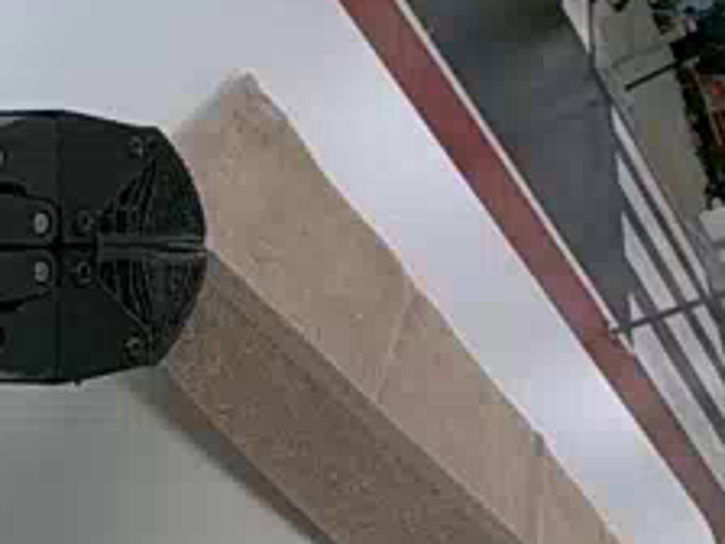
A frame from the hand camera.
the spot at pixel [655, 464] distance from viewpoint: 83.7 cm
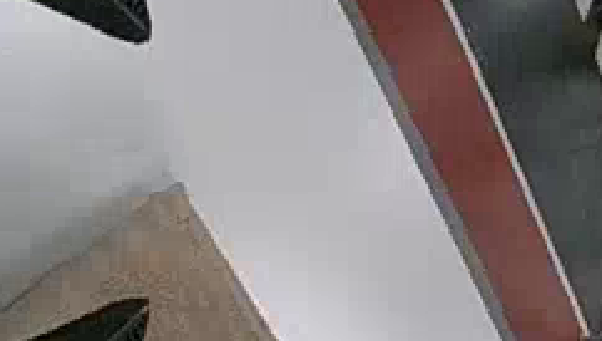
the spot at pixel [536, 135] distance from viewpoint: 346.9 cm
